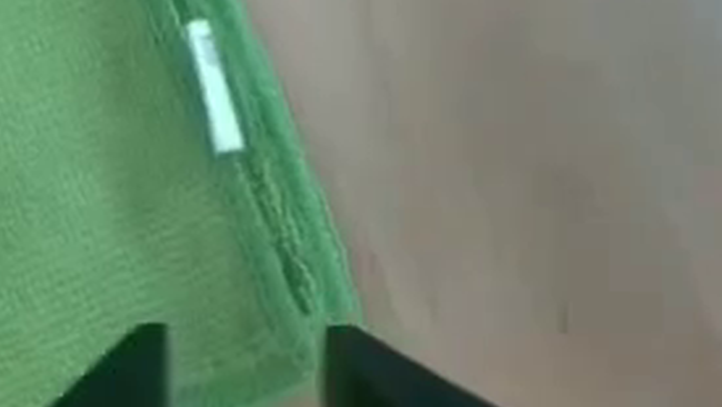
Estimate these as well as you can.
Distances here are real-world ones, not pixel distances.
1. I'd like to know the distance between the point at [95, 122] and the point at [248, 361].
About 2.0 in
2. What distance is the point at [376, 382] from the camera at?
About 3.5 in
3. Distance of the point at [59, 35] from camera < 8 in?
Yes
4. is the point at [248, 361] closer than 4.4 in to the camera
No
